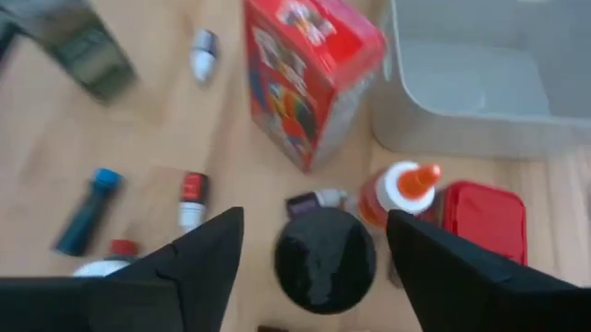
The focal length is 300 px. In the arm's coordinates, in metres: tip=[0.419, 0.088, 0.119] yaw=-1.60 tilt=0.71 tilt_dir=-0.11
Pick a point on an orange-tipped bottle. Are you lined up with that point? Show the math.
Orange-tipped bottle: at (397, 190)
Where the gripper would land if lowered straight down: (295, 249)
Offset right in the image ≈ 0.047 m
Offset up in the image ≈ 0.023 m
Image right, in the arm's axes = (cos(yaw), sin(yaw)) = (cos(-1.60), sin(-1.60)) = (-0.029, -1.000)
Image up, in the arm's axes = (-sin(yaw), cos(yaw)) = (1.000, -0.029)
Move = offset right * image right + offset up * image up = 0.047 * (-0.029, -1.000) + 0.023 * (1.000, -0.029) = (0.022, -0.048) m
New position = tip + move = (0.419, 0.088) + (0.022, -0.048) = (0.441, 0.040) m
Length of the move = sqrt(0.022^2 + (-0.048)^2) = 0.053 m
Lined up (within 0.02 m)? 0.053 >= 0.02, so no
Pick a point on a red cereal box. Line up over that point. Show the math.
Red cereal box: at (313, 68)
Where the gripper would land if lowered straight down: (295, 249)
Offset right in the image ≈ 0.001 m
Offset up in the image ≈ 0.076 m
Image right, in the arm's axes = (cos(yaw), sin(yaw)) = (cos(-1.60), sin(-1.60)) = (-0.029, -1.000)
Image up, in the arm's axes = (-sin(yaw), cos(yaw)) = (1.000, -0.029)
Move = offset right * image right + offset up * image up = 0.001 * (-0.029, -1.000) + 0.076 * (1.000, -0.029) = (0.076, -0.003) m
New position = tip + move = (0.419, 0.088) + (0.076, -0.003) = (0.495, 0.085) m
Length of the move = sqrt(0.076^2 + (-0.003)^2) = 0.076 m
Lined up before the move (within 0.02 m)? 0.076 >= 0.02, so no
